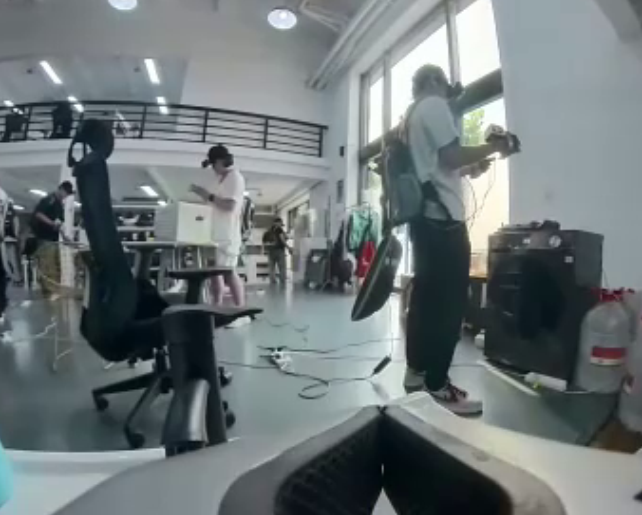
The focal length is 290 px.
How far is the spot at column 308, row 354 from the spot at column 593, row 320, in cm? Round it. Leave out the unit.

185

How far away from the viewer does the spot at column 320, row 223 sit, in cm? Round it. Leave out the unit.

671

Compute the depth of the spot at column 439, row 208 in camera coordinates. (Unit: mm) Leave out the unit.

1123

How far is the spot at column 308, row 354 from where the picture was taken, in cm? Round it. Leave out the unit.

202

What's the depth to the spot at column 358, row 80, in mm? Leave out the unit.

5688

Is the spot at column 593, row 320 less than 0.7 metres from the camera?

No.

